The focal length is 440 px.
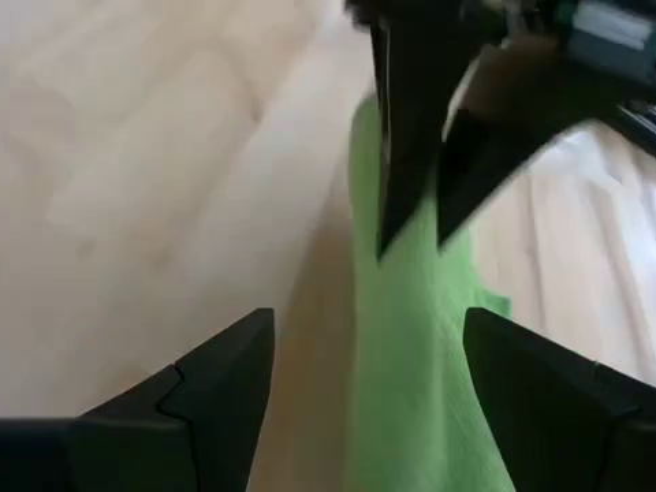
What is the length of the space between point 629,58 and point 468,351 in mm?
74

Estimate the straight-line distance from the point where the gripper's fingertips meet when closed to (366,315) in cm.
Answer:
2.3

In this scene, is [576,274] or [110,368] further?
[576,274]

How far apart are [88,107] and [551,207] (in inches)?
11.28

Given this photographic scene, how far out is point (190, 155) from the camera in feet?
0.62

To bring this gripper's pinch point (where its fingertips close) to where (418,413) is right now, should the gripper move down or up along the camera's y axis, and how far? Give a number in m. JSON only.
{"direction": "down", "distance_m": 0.027}

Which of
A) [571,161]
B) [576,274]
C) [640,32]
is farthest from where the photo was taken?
[571,161]

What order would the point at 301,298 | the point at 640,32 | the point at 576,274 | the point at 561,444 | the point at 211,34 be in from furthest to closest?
the point at 576,274 → the point at 211,34 → the point at 301,298 → the point at 640,32 → the point at 561,444

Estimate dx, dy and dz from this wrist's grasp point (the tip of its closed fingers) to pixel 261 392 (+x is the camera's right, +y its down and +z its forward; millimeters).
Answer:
(-26, 11, -17)

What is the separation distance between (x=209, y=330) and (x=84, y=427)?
0.12 m

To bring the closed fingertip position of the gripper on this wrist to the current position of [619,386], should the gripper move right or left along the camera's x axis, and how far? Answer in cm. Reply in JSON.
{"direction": "right", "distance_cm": 3.3}

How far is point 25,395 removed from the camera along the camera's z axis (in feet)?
0.39

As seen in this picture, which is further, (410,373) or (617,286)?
(617,286)

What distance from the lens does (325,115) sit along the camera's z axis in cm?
24.7

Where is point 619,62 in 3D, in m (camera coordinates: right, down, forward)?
(0.063, -0.040, 0.094)

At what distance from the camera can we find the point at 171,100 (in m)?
0.20

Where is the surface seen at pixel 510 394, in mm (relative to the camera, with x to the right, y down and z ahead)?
(35, 28, 84)

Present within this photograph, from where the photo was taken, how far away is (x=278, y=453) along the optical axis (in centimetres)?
13.9

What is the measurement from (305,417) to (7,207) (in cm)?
11.9

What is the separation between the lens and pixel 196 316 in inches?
5.96

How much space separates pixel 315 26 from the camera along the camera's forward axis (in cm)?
29.4

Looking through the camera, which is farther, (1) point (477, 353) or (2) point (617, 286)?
(2) point (617, 286)

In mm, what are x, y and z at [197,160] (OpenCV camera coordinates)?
(-55, -36, 189)

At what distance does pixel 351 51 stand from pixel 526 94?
216 mm

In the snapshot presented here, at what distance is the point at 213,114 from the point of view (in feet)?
0.68

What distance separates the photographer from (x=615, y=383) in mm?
67

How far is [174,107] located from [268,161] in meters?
0.05
